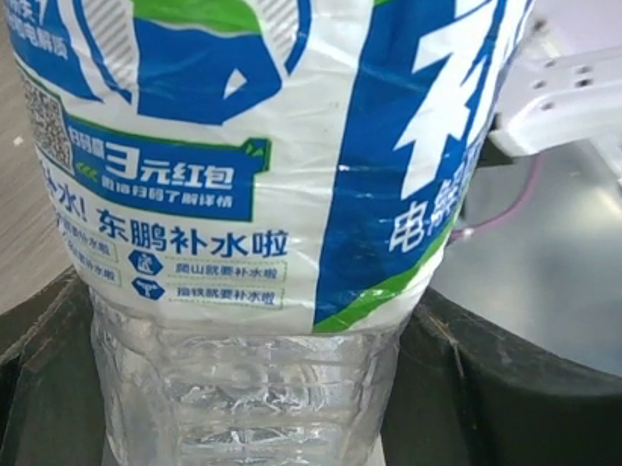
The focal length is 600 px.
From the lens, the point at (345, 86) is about 6 cm away.
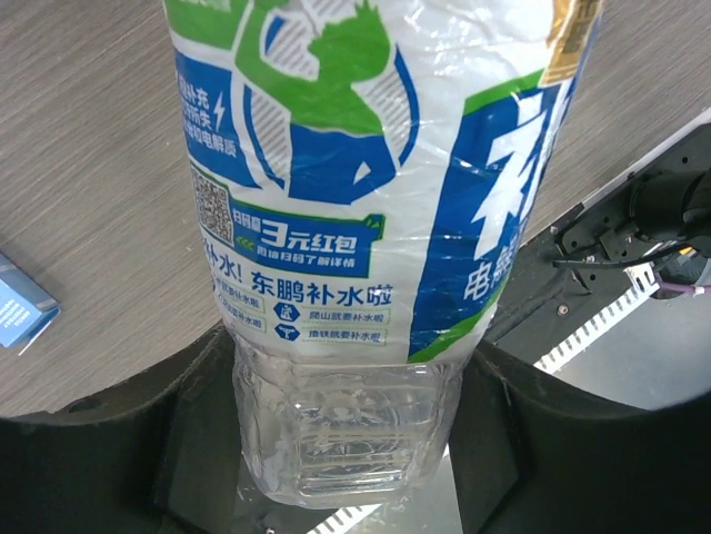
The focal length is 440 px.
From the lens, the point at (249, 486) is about 40 cm away.
